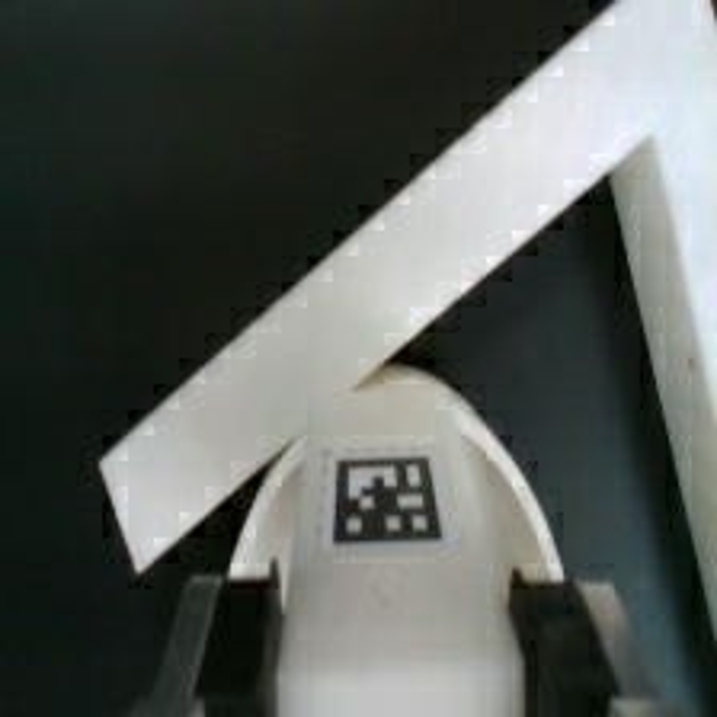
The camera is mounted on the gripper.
**Question:** Let me know the depth of pixel <36, 372>.
**Answer:** 167 mm

**Question:** Let me know the depth of pixel <244, 235>.
**Answer:** 161 mm

**Question:** Let me know the depth of pixel <14, 212>.
**Answer:** 162 mm

**Question:** Let me know the depth of pixel <427, 683>.
**Answer:** 73 mm

